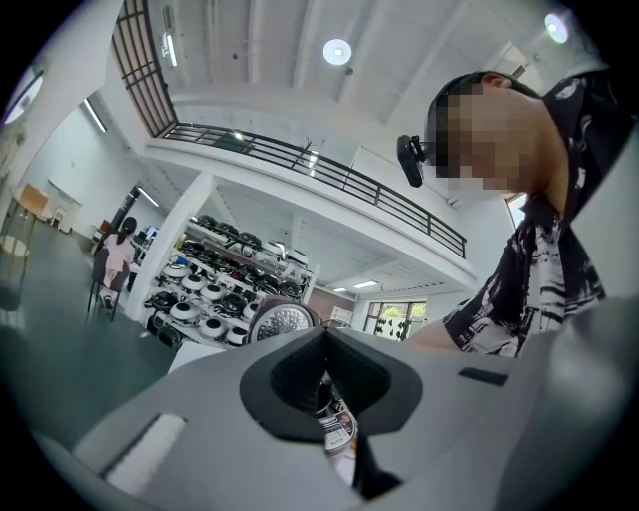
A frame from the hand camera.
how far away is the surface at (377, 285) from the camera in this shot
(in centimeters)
405.8
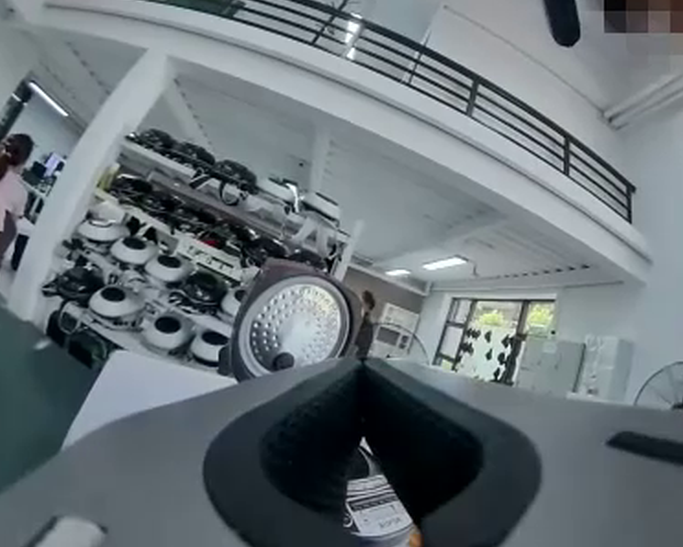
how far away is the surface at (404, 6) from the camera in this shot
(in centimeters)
340.0
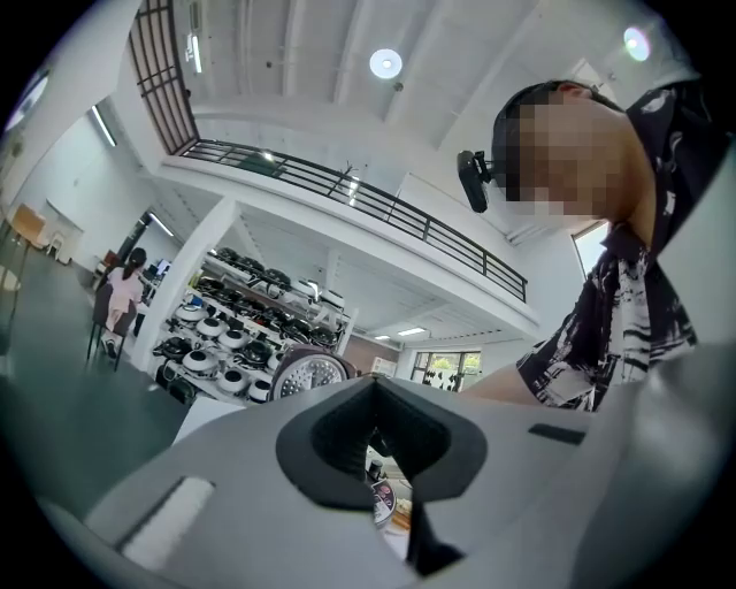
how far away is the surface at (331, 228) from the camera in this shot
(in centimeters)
196.9
